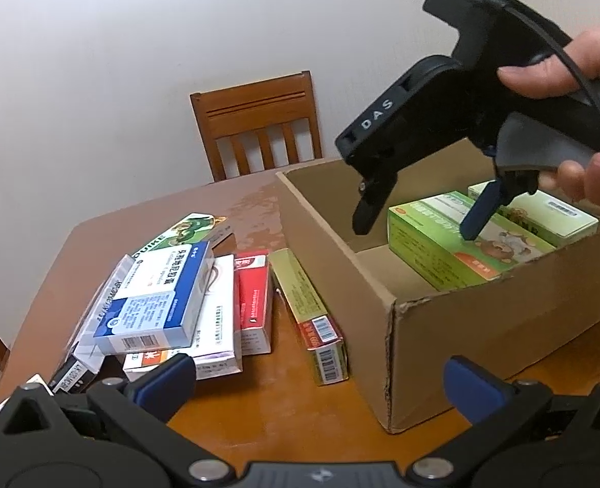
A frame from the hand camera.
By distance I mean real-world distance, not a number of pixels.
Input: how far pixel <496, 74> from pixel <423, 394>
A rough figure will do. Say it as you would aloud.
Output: Eighteen centimetres
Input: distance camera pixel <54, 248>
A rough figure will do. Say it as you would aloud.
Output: One hundred nineteen centimetres
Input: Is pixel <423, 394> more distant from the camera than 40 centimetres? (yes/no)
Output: No
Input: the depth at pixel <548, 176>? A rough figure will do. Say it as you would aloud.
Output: Seventeen centimetres
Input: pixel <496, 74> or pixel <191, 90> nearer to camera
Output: Pixel <496, 74>
